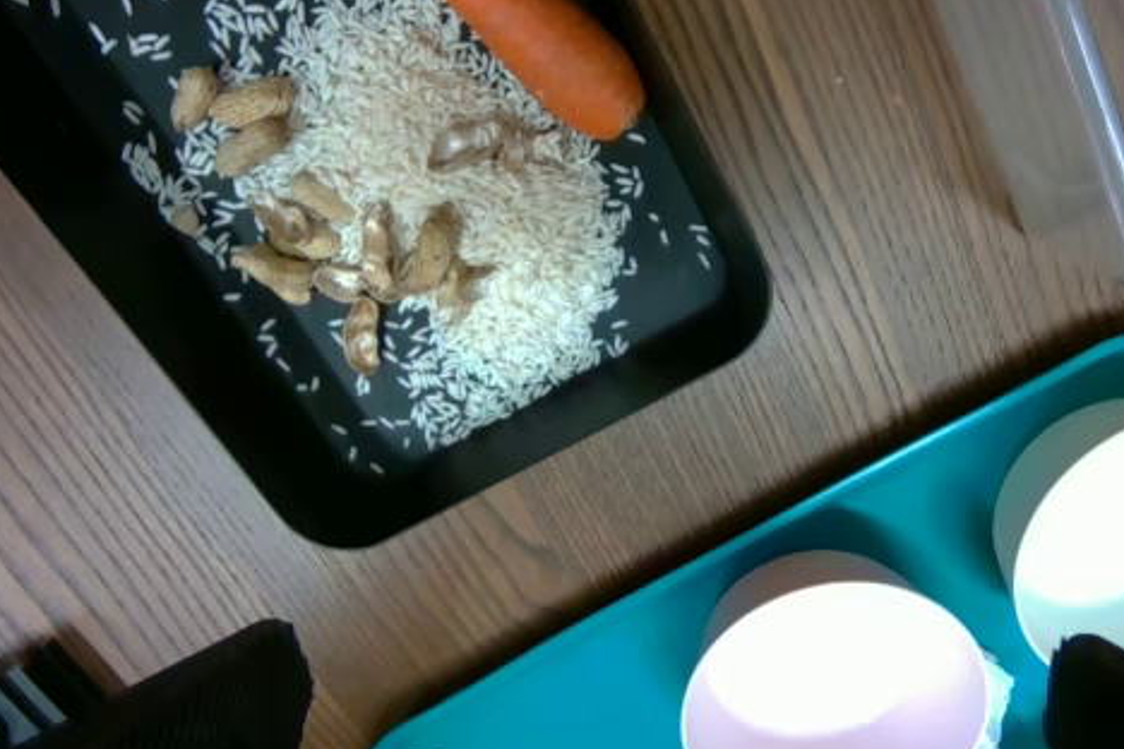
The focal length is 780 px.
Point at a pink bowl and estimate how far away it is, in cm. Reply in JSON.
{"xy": [834, 702], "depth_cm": 34.9}
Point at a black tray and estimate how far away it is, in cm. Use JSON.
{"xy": [8, 58], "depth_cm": 24.3}
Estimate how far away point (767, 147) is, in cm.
27.6
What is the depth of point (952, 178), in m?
0.28
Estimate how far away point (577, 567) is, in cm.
32.7
